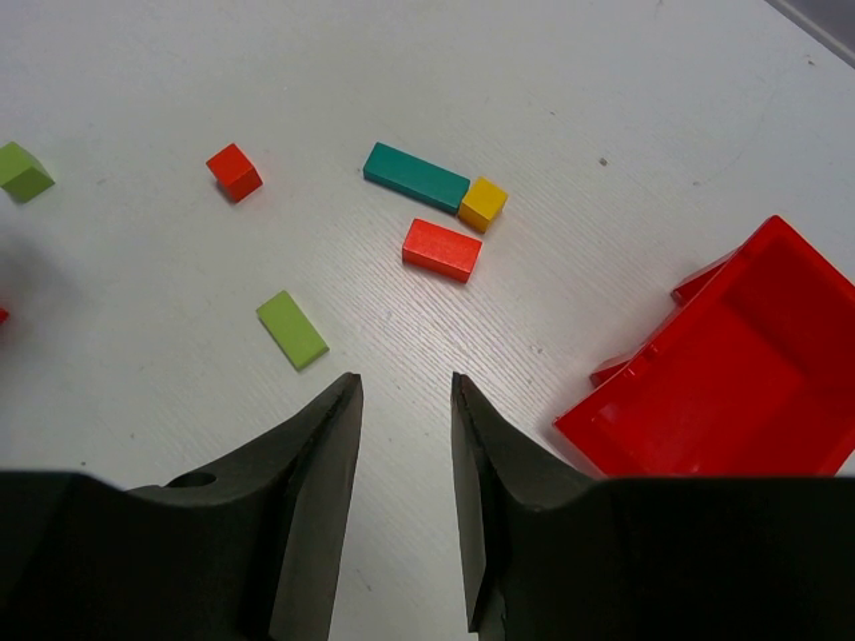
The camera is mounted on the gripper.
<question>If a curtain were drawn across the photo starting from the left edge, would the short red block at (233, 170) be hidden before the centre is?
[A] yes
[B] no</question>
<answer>[A]</answer>
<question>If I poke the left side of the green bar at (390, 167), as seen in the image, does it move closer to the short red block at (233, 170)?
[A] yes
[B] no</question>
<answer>[B]</answer>
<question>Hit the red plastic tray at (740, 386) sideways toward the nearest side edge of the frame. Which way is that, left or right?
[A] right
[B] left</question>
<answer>[A]</answer>
